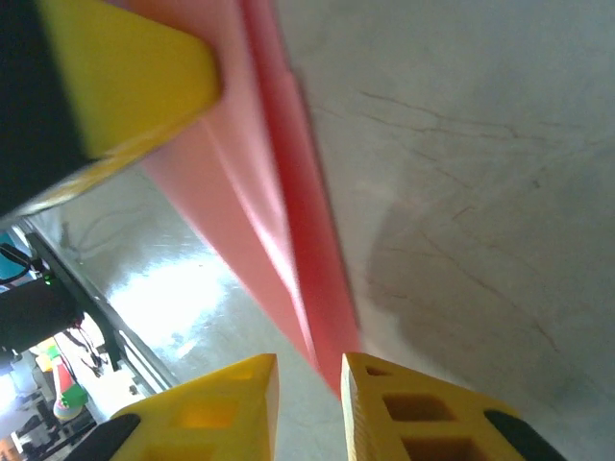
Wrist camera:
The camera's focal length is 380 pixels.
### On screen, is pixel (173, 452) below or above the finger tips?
below

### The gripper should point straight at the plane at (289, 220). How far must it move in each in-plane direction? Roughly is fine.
left by 6 mm, then up by 27 mm

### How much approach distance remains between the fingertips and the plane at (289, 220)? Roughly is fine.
31 mm

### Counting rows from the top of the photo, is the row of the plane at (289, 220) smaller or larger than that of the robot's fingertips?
smaller

